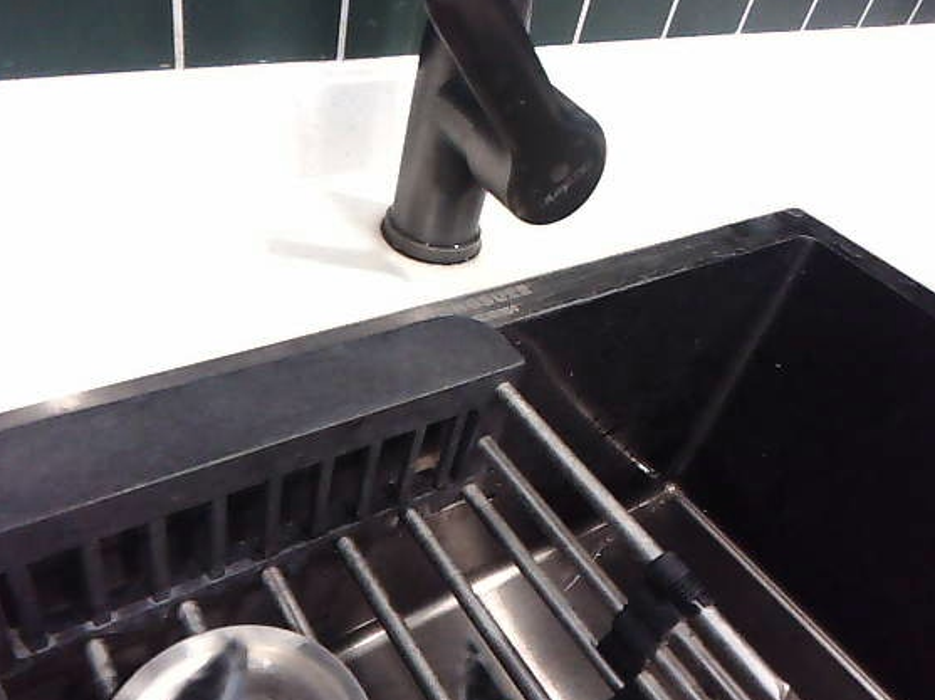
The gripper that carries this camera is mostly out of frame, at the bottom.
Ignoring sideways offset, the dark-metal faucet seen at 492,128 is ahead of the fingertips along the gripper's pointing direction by 21.1 centimeters.
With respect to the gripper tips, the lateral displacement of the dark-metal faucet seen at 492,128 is 3.0 centimeters right.
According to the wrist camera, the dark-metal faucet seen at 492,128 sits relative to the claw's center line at 2.2 centimeters up.
